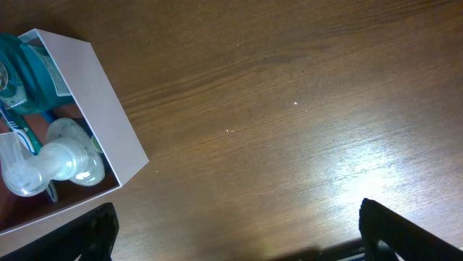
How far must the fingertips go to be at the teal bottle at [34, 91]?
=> roughly 24.3 centimeters
